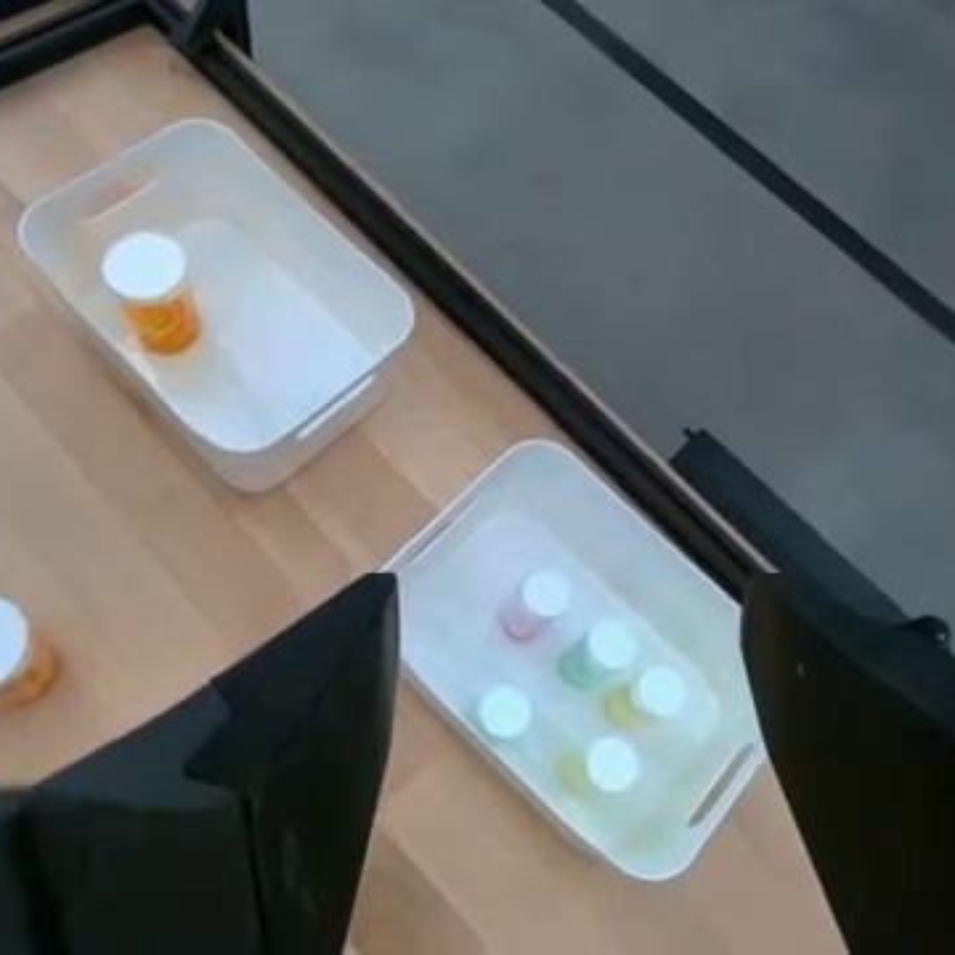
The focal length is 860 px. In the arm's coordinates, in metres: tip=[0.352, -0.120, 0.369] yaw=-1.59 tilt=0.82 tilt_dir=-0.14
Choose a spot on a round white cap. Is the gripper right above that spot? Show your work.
Round white cap: at (144, 266)
Where the gripper would land: (399, 828)
Offset right in the image ≈ -0.159 m
Offset up in the image ≈ 0.282 m
Image right, in the arm's axes = (cos(yaw), sin(yaw)) = (cos(-1.59), sin(-1.59)) = (-0.019, -1.000)
Image up, in the arm's axes = (-sin(yaw), cos(yaw)) = (1.000, -0.019)
Move = offset right * image right + offset up * image up = -0.159 * (-0.019, -1.000) + 0.282 * (1.000, -0.019) = (0.285, 0.154) m
Goal = tip + move = (0.352, -0.120) + (0.285, 0.154) = (0.637, 0.034) m
Length of the move = sqrt(0.285^2 + 0.154^2) = 0.324 m
Lined up (within 0.02 m)? 0.324 >= 0.02, so no
